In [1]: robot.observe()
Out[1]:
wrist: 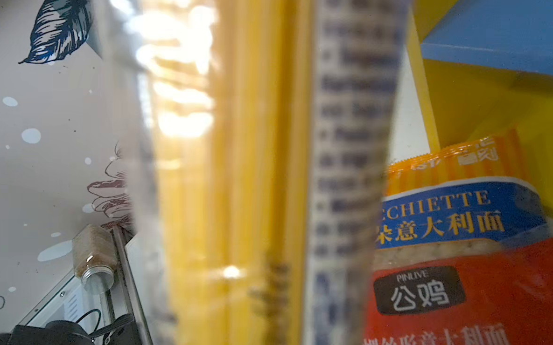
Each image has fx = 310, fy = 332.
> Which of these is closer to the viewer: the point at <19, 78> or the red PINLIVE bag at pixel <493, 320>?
the red PINLIVE bag at pixel <493, 320>
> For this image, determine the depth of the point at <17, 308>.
about 53.0 cm
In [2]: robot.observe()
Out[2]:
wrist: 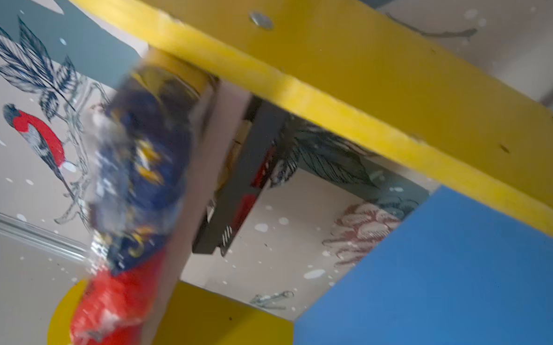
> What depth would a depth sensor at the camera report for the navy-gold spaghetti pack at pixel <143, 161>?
about 9.7 cm
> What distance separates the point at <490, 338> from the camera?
about 26.2 cm
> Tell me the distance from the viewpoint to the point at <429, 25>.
about 46.0 cm
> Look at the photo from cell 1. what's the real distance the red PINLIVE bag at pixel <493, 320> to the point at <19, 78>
about 57.7 cm
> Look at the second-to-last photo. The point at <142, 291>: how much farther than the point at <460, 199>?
about 19.1 cm
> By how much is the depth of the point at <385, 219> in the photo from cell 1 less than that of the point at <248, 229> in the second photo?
50.5 cm
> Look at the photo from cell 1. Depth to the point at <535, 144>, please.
about 28.7 cm
